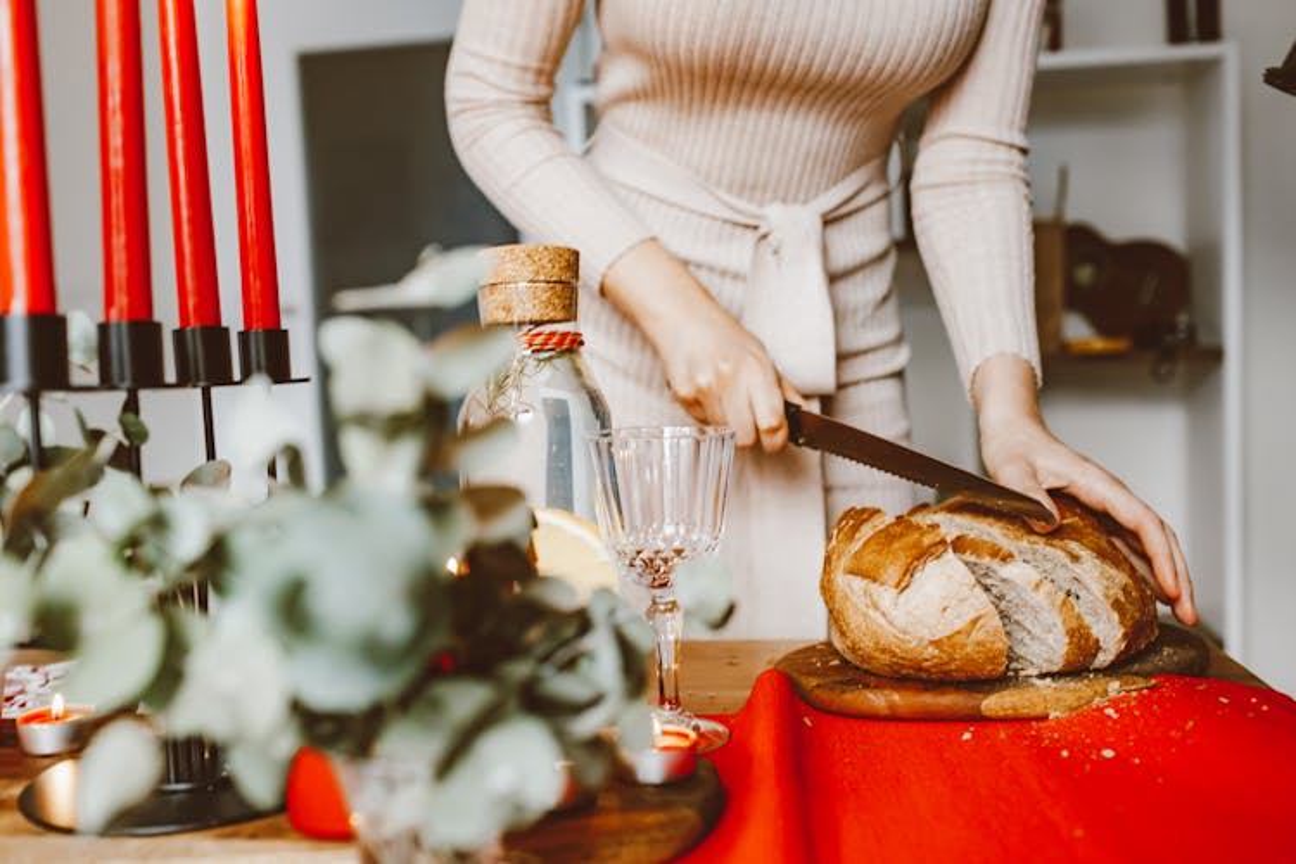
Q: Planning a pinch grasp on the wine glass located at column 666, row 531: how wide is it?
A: about 7.0 cm
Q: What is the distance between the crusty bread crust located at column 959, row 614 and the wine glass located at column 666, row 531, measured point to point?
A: about 21.3 cm
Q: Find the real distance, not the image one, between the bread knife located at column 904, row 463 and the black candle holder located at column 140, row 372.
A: about 54.6 cm
